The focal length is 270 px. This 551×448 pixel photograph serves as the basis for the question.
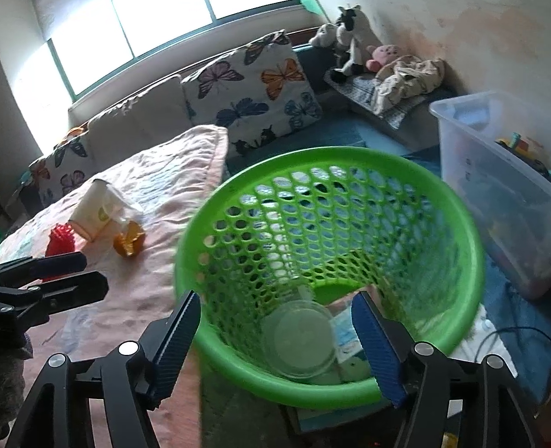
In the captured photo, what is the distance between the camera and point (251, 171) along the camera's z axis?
1.002 ft

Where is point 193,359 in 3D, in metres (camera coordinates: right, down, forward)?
(-0.060, 0.099, 0.171)

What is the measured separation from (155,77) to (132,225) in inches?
74.38

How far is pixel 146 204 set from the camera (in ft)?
1.242

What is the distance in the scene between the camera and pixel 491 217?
403 mm

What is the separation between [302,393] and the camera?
0.129 meters

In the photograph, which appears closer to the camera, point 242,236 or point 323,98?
point 242,236

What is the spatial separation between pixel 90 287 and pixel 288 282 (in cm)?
28.6

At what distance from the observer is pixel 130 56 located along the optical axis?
1.606 metres

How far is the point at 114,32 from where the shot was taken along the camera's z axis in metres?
1.431

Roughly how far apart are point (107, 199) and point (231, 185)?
19.2cm

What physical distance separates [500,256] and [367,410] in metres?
0.400

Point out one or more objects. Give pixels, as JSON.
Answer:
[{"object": "clear round lid", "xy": [300, 345]}, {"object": "green mesh basket", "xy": [317, 156]}, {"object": "clear storage bin", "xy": [525, 189]}]

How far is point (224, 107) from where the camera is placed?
3.608ft

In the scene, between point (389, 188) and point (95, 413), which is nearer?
point (95, 413)

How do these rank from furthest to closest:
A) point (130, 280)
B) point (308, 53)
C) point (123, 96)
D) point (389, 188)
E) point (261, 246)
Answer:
point (123, 96) → point (308, 53) → point (261, 246) → point (389, 188) → point (130, 280)

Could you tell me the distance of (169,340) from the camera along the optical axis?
0.267ft

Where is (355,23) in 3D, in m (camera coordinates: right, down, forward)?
(0.349, -0.879, 0.884)
